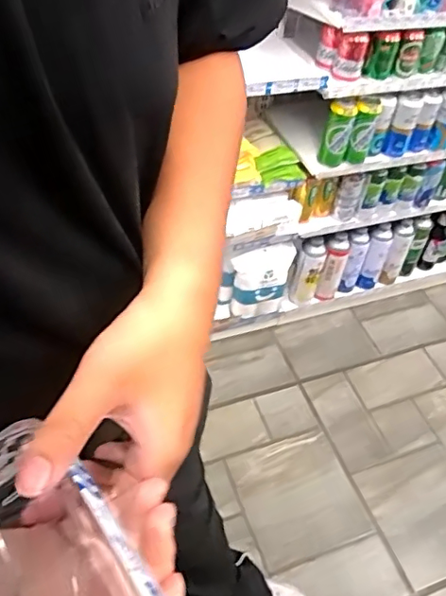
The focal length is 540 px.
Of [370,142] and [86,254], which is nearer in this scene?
[86,254]

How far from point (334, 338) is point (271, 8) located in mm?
1429

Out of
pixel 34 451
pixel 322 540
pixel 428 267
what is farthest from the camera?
pixel 428 267

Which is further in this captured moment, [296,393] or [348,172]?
[296,393]

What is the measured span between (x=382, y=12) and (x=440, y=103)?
342 millimetres

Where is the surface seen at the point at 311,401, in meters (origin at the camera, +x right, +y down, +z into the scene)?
(0.259, 0.300, 1.603)

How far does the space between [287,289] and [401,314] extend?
1.614 ft

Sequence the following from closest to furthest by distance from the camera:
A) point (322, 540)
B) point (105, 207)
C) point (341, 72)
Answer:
point (105, 207) → point (341, 72) → point (322, 540)

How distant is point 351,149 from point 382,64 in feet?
0.67

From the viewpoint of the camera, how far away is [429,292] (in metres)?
1.92

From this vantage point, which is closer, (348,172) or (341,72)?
(341,72)

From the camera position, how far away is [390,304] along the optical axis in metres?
1.89

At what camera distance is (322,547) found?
1.36 metres

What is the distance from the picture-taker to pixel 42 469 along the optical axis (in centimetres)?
24.5

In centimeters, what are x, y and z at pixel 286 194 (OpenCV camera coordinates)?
(17.2, -27.9, 143.5)

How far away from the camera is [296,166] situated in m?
1.36

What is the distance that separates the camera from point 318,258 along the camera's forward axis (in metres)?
1.62

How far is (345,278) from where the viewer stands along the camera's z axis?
1.70 metres

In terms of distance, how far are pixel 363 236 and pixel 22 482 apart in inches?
58.56

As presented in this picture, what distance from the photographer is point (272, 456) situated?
4.894ft

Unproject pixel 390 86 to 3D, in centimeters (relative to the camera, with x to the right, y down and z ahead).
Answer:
(41.6, -52.5, 131.1)

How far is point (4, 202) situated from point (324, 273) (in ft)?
4.84

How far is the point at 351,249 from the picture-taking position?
5.316ft
